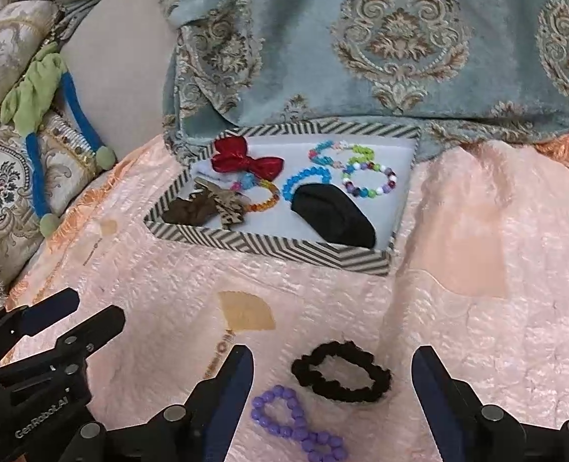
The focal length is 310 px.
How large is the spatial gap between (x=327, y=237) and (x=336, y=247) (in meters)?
0.045

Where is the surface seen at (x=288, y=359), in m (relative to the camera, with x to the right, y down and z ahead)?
(0.001, 0.103, 0.232)

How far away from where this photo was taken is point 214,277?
32.8 centimetres

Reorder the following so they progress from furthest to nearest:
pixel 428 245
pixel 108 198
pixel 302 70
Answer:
pixel 108 198 → pixel 302 70 → pixel 428 245

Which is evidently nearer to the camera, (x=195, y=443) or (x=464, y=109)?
(x=195, y=443)

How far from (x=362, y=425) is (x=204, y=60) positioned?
23.09 inches

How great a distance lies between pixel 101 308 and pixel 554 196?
585 millimetres

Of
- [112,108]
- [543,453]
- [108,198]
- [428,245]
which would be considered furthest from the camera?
[112,108]

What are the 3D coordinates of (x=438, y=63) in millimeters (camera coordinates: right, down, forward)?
(213, -258, 367)

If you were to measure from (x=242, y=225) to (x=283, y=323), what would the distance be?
0.153m

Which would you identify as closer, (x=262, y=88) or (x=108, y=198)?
(x=262, y=88)

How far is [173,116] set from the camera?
58.3cm

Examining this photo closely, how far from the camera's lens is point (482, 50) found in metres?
0.319

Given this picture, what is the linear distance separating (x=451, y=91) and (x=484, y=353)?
1.219 ft

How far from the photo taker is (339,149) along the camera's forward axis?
17.23 inches

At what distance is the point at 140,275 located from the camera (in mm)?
366

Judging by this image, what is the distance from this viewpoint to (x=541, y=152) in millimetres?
320

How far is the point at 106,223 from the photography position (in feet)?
1.706

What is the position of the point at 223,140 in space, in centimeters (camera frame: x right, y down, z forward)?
(-9.3, -13.6, 44.1)

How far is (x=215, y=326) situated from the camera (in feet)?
0.915

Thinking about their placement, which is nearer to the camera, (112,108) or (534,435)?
(534,435)

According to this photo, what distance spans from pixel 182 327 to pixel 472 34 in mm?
530

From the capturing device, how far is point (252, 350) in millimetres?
249
